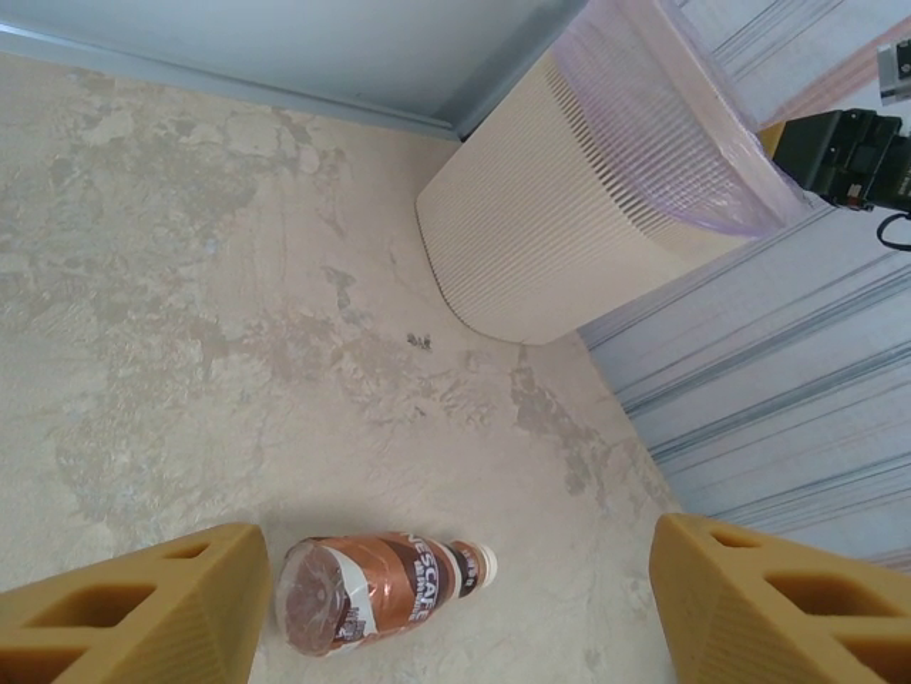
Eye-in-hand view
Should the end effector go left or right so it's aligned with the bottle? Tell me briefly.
Left for the bottle.

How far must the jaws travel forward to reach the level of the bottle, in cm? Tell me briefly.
That'd be 12.2 centimeters.

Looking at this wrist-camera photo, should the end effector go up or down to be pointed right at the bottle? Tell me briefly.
Down, in its own frame.

